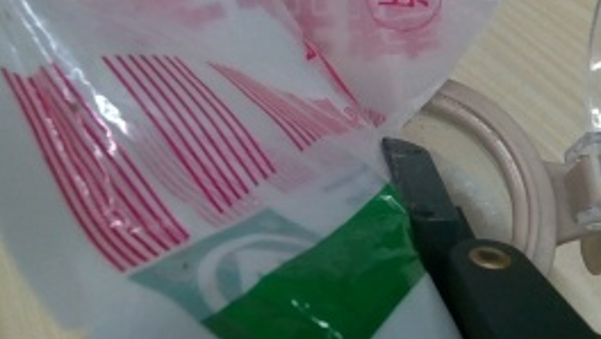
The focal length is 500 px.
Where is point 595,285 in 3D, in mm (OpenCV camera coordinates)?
(116, 46, 187)

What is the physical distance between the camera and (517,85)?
8.85 inches

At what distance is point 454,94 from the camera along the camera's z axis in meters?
0.117

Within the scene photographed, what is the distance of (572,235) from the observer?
11.5 centimetres

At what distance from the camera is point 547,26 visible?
23.3 cm

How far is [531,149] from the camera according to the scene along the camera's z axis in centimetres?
10.4

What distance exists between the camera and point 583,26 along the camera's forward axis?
0.229 meters

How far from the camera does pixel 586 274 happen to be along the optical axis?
0.190 m

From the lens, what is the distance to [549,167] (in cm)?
11.6

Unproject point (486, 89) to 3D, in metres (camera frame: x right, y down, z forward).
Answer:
(0.088, -0.038, 0.227)

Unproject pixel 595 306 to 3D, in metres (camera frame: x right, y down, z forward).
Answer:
(0.114, 0.053, 0.185)

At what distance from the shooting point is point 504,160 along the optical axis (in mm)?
106
